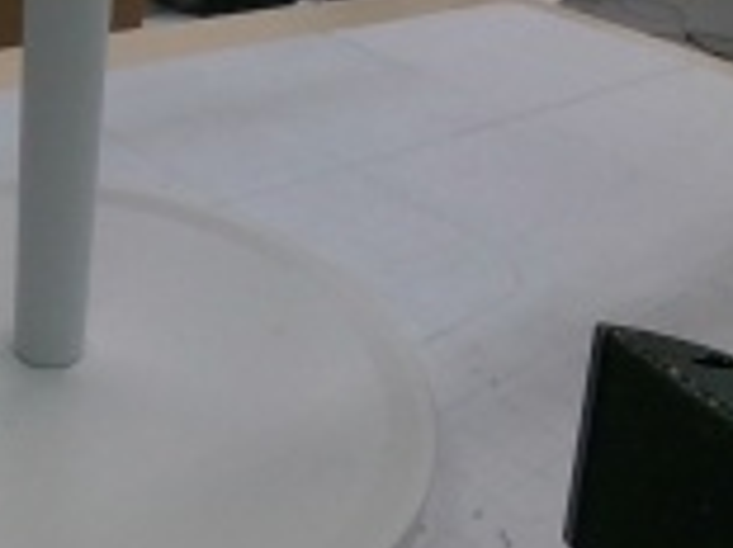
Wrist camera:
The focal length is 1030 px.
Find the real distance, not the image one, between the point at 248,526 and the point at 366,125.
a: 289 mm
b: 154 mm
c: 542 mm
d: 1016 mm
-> a
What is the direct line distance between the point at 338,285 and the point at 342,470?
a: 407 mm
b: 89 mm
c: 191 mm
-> b
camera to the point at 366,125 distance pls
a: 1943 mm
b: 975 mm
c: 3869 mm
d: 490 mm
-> d
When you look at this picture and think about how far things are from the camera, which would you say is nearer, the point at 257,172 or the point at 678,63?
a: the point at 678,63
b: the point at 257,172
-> b
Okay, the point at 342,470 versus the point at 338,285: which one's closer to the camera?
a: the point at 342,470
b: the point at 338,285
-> a
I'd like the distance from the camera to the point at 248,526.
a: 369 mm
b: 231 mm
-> b
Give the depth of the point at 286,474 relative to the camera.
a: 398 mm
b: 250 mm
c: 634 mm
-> b
